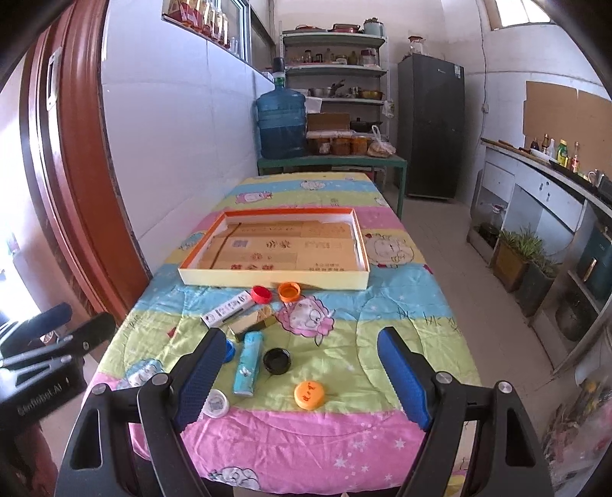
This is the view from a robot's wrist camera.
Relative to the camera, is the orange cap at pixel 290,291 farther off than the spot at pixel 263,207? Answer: nope
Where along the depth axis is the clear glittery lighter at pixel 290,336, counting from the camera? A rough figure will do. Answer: not in view
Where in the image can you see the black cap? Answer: 277,360
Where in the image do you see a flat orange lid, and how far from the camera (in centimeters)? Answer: 309,395, 21 cm
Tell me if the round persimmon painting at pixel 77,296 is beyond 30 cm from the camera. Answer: can't see any round persimmon painting
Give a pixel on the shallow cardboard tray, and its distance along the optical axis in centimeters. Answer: 274,277, 34 cm
